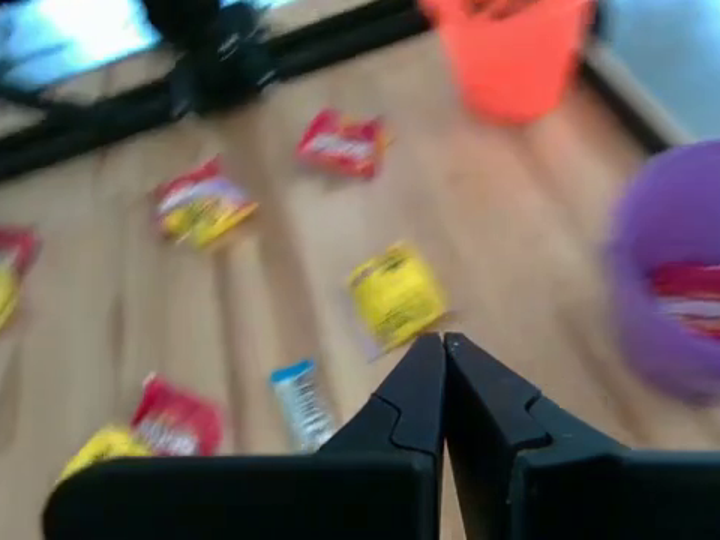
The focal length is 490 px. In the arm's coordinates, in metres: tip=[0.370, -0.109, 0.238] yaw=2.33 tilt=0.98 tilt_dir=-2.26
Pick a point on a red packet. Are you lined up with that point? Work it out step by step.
Red packet: pixel (716, 294)
Going straight down, the gripper lands at: (489, 518)
Offset right in the image ~ 0.166 m
Offset up in the image ~ 0.126 m
Image right, in the arm's axes = (cos(yaw), sin(yaw)) = (cos(2.33), sin(2.33)) = (-0.688, 0.725)
Image up, in the arm's axes = (-sin(yaw), cos(yaw)) = (-0.725, -0.688)
Move = offset right * image right + offset up * image up = 0.166 * (-0.688, 0.725) + 0.126 * (-0.725, -0.688) = (-0.206, 0.034) m
Target = tip + move = (0.370, -0.109) + (-0.206, 0.034) = (0.164, -0.075) m
Length of the move = sqrt((-0.206)**2 + 0.034**2) = 0.209 m
Lined up (within 0.02 m)? 0.209 >= 0.02, so no
